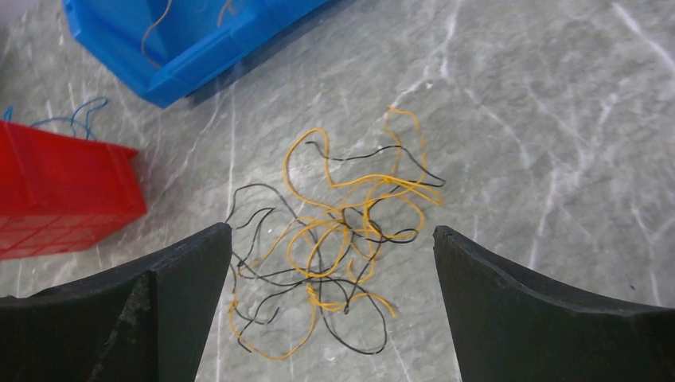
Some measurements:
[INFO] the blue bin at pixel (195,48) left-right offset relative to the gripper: Left 0.135 m
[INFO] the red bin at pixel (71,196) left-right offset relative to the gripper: Left 0.231 m
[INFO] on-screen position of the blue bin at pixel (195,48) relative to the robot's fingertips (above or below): Above
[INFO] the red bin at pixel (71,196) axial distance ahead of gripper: 0.103 m
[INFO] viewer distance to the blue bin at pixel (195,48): 0.322 m
